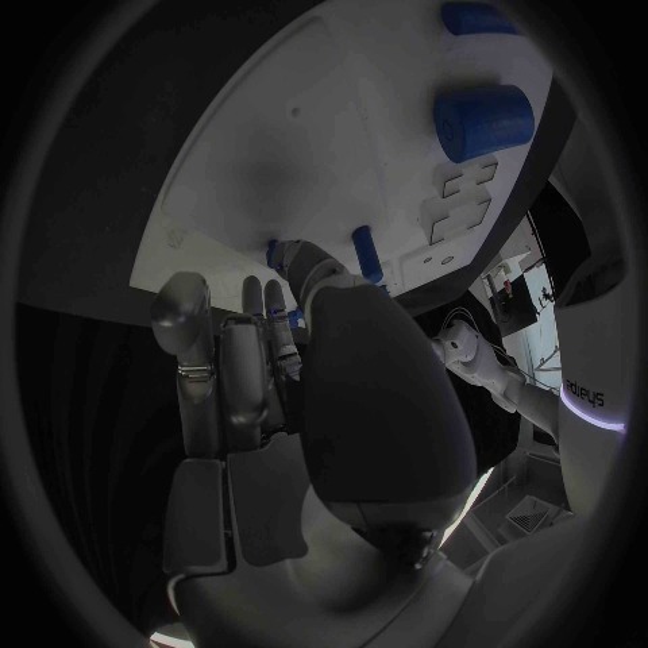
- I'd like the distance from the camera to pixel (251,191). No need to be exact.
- That's 0.09 meters.
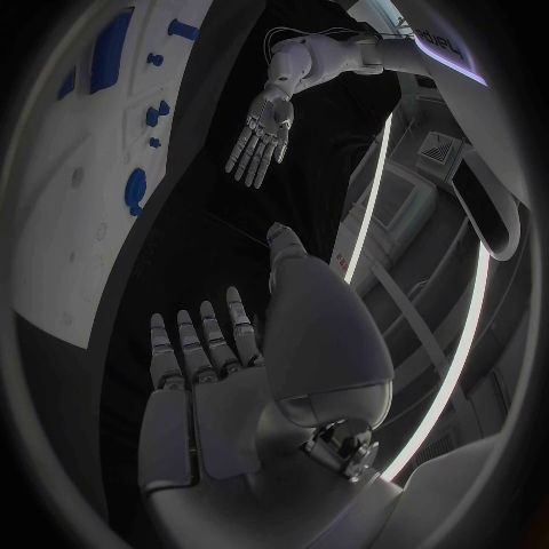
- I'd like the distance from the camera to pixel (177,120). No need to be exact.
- That's 0.25 meters.
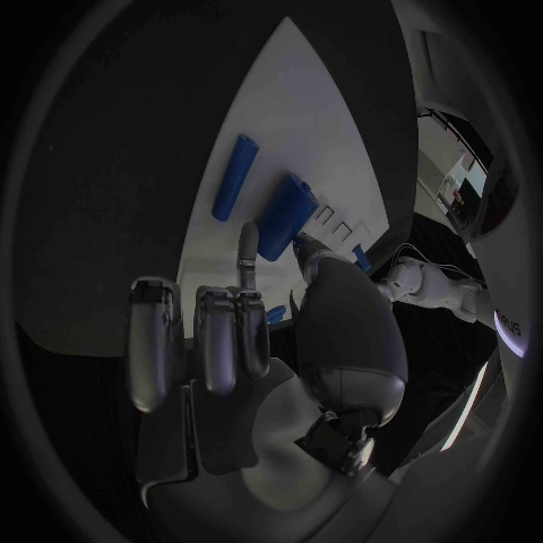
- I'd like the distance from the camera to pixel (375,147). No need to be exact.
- That's 0.12 meters.
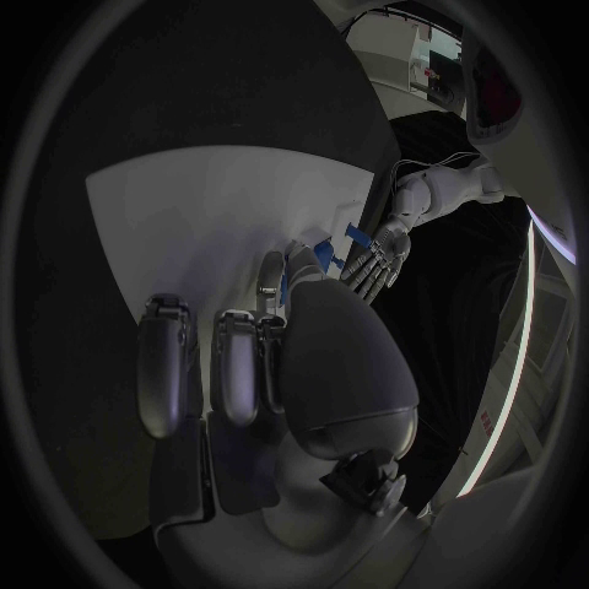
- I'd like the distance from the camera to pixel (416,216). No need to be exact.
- That's 0.35 meters.
